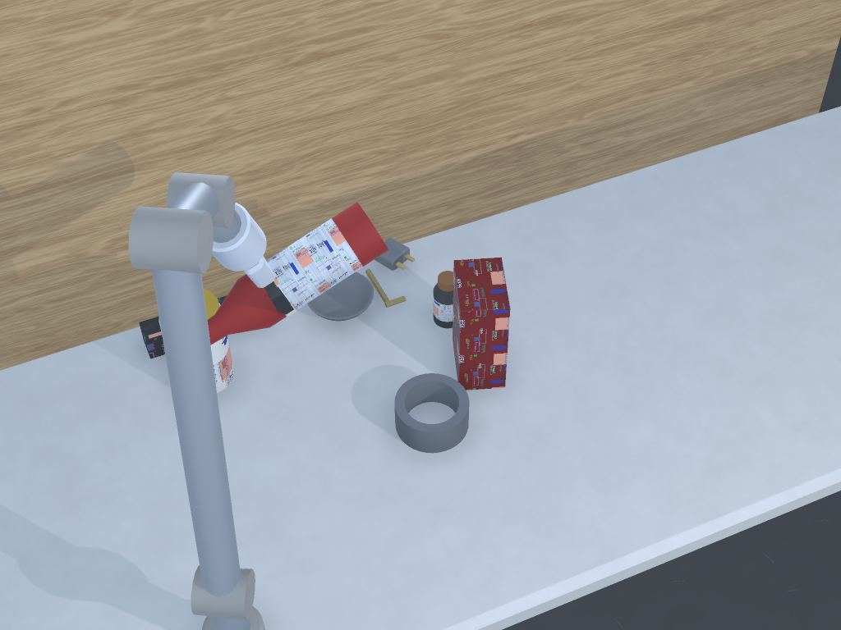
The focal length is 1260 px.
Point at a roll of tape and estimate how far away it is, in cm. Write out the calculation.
Location: (431, 393)
Edge pixels: (431, 373), (431, 452)
Size in the image = 452 - 373 = 79 px
Actual size: about 11.3 cm
Depth = focal length * actual size / size in the image = 1260 * 11.3 / 79 = 180.2 cm
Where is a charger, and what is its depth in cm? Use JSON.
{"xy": [395, 255], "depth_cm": 197.2}
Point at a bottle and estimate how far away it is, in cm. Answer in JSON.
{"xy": [443, 299], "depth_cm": 185.8}
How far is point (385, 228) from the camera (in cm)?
249.1
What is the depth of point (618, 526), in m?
1.667
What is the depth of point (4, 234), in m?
2.119
